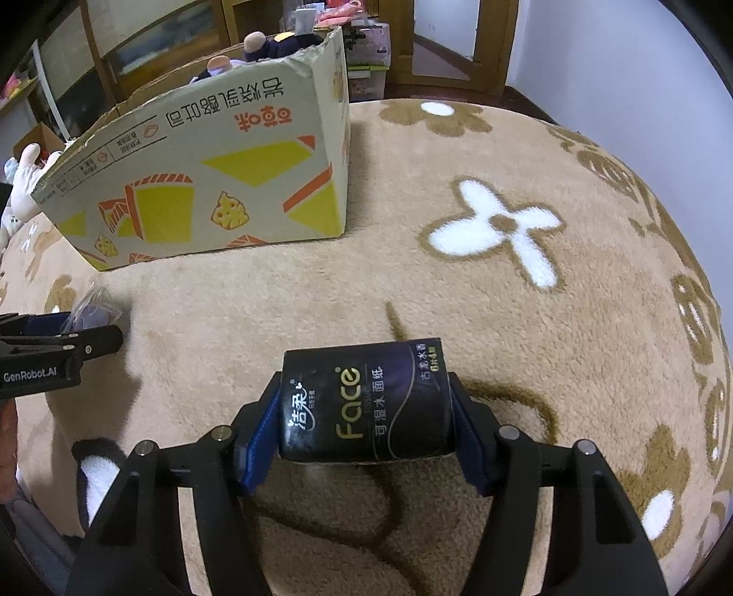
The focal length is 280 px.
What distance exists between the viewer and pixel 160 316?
14.7 cm

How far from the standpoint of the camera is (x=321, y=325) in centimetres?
14.0

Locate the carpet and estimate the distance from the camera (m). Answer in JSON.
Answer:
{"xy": [320, 284], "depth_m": 0.152}

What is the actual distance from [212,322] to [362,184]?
0.441 feet

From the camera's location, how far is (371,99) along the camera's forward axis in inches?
46.51

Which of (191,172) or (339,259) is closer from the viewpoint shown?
(191,172)

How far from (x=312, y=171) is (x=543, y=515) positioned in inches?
7.67

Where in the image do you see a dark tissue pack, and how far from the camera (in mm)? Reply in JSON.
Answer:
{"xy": [366, 403], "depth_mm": 93}

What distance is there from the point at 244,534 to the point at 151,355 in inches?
5.48

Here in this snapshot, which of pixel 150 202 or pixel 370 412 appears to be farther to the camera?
pixel 150 202

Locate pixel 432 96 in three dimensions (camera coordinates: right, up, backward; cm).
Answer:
(40.1, 123.8, -131.0)

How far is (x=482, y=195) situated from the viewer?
174 mm

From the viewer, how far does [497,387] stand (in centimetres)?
11.4

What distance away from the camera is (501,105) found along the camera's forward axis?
132.1 cm

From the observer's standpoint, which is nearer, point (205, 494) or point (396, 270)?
point (205, 494)

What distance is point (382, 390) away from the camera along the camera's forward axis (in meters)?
0.095

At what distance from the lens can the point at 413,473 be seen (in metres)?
0.100

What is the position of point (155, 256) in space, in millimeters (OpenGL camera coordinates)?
(-157, 36, -167)
